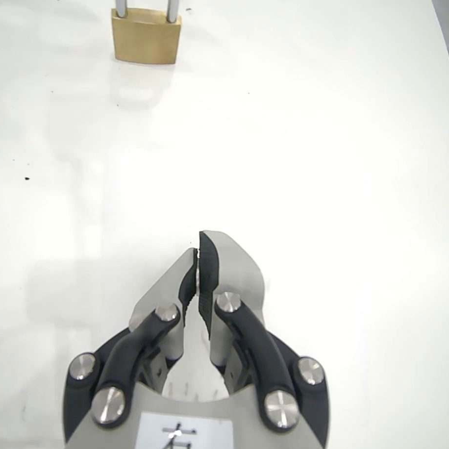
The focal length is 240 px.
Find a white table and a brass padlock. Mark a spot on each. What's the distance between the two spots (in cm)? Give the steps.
White table: at (334, 146), depth ≈ 19.5 cm
Brass padlock: at (145, 41), depth ≈ 15.3 cm
Gap in the image plane ≈ 16.1 cm
Depth gap = 19.5 − 15.3 = 4.2 cm
Distance = √(gap in the image plane² + depth gap²) = √(16.1² + 4.2²) = 16.6 cm
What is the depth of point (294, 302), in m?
0.17
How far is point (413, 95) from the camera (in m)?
0.23
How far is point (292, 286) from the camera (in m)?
0.17
